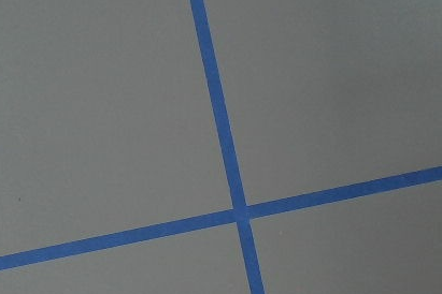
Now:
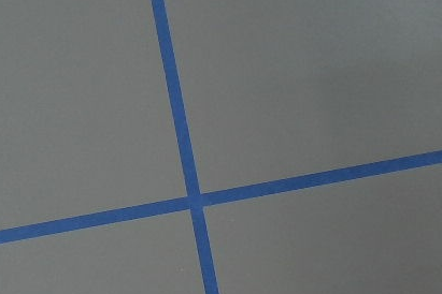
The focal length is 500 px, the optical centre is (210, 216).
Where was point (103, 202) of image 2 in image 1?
[146, 216]
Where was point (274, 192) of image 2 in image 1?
[324, 202]
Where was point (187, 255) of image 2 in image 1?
[234, 270]
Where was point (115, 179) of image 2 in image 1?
[158, 193]
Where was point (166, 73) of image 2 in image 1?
[207, 79]
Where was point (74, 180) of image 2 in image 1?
[116, 195]
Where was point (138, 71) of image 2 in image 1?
[178, 78]
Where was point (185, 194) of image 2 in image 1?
[230, 207]
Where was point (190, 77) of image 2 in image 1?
[234, 83]
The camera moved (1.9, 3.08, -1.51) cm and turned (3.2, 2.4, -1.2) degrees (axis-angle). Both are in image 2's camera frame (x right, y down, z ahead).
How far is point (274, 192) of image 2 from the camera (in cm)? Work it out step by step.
Match in image 1: (324, 202)
Lens distortion: small
Corrected for the turn = (324, 202) rotated by (-3.2, -2.4, 1.2) degrees = (302, 232)
Shift in y = 232 - 192 = 40 px
Pixels from centre = 232 - 216 = 16 px
Depth = (focal length * move down - pixels from centre * move ahead) / shift = (500 * 3.08 - 16 * (-1.51)) / 40 = (1540 - (-24.16)) / 40 = 1564.16 / 40 = 39.1 cm
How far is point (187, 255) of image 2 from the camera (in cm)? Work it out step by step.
Match in image 1: (234, 270)
Lens distortion: small
Corrected for the turn = (234, 270) rotated by (-3.2, -2.4, 1.2) degrees = (212, 299)
Shift in y = 299 - 255 = 44 px
Pixels from centre = 299 - 216 = 83 px
Depth = (focal length * move down - pixels from centre * move ahead) / shift = (500 * 3.08 - 83 * (-1.51)) / 44 = (1540 - (-125.33)) / 44 = 1665.33 / 44 = 37.8 cm
